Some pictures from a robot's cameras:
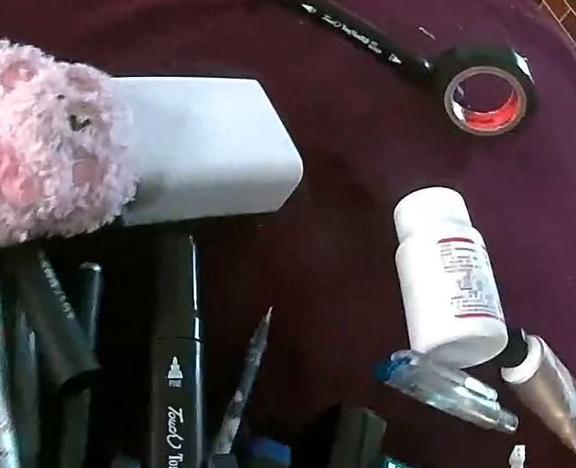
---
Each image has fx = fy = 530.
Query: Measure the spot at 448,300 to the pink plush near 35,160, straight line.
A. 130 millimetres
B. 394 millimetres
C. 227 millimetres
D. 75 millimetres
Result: A. 130 millimetres
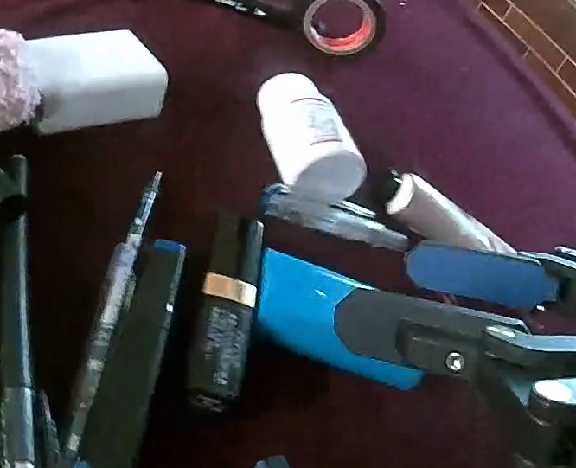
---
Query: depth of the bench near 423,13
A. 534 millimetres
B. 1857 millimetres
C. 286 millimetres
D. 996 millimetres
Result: A. 534 millimetres
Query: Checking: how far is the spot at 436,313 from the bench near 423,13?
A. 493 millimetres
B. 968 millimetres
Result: A. 493 millimetres
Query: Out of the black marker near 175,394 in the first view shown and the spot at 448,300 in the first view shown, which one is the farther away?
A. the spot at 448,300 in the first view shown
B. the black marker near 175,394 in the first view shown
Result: A. the spot at 448,300 in the first view shown
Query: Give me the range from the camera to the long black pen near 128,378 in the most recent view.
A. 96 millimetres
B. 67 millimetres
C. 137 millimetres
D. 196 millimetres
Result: C. 137 millimetres
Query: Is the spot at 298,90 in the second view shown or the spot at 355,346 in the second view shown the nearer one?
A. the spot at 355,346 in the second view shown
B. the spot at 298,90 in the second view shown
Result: A. the spot at 355,346 in the second view shown
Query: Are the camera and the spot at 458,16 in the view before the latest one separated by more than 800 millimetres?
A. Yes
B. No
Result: B. No
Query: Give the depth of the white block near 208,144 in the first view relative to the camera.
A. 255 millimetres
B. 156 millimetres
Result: B. 156 millimetres
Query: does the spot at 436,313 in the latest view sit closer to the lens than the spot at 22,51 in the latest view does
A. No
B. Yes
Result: B. Yes
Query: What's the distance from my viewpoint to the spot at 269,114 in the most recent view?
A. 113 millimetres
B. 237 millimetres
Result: B. 237 millimetres
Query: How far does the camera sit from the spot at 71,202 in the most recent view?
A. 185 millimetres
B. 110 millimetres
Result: A. 185 millimetres
